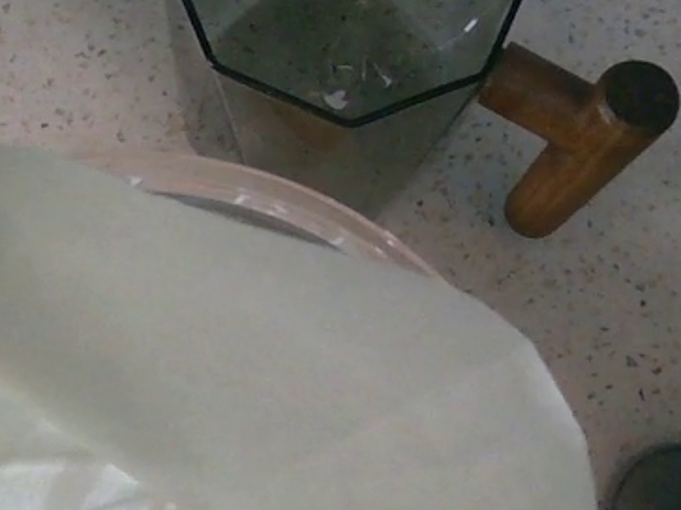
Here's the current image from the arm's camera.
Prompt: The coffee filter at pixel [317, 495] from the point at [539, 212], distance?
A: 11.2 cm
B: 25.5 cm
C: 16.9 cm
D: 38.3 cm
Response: C

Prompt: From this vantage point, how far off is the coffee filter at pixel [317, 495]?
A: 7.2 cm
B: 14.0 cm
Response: A

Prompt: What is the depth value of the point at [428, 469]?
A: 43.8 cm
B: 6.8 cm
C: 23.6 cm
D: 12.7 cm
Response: B

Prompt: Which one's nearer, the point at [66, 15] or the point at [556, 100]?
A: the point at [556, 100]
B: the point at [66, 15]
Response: A

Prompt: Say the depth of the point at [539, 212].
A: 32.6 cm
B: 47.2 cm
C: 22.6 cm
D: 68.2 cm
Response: C

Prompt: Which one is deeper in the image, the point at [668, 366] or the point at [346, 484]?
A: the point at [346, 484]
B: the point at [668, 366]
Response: B

